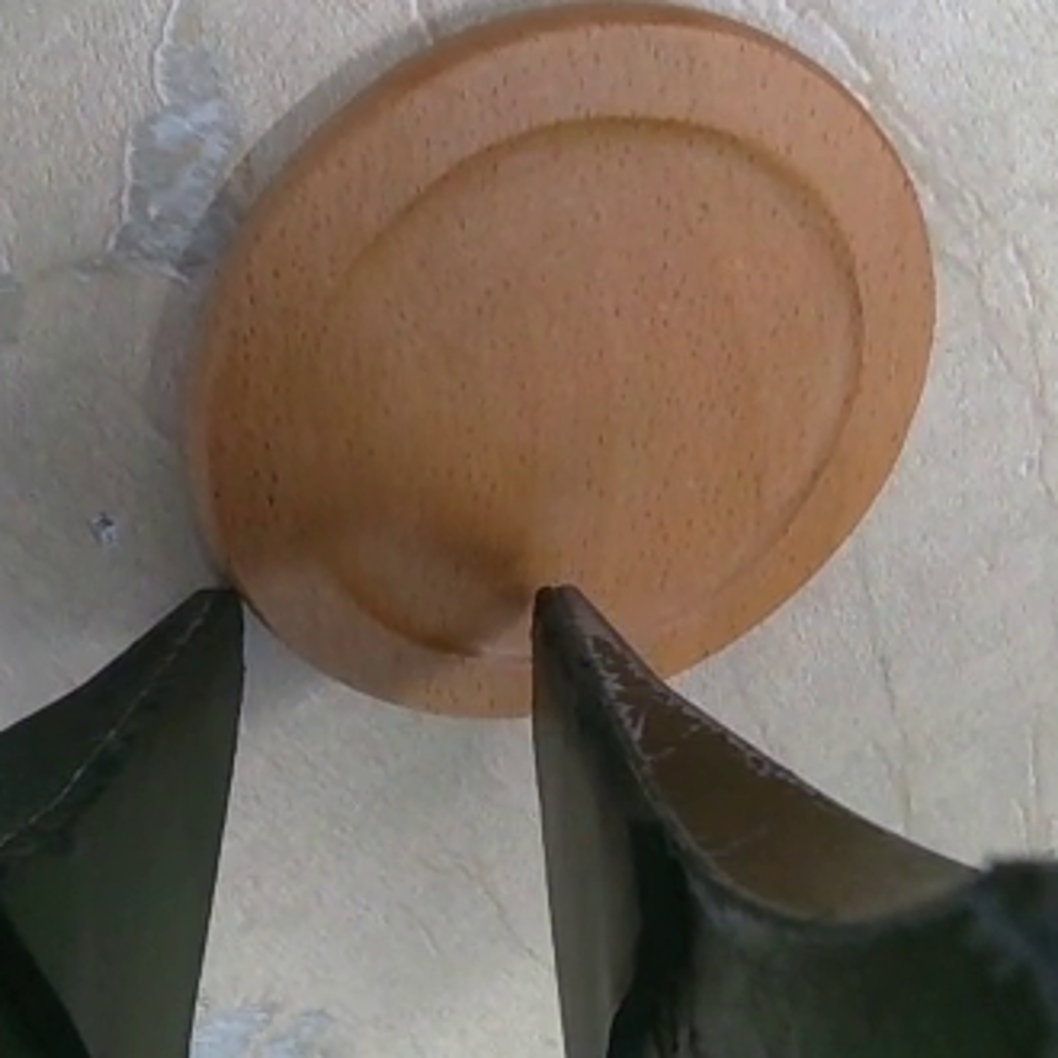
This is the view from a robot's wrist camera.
- Estimate the distance from the camera to the brown round wooden coaster located at [572, 315]. I need it in metres. A rough figure will do.
- approximately 0.14m
- For a two-finger grasp, how wide is the brown round wooden coaster located at [572, 315]? I need it in metres. A rough figure will do.
- approximately 0.09m
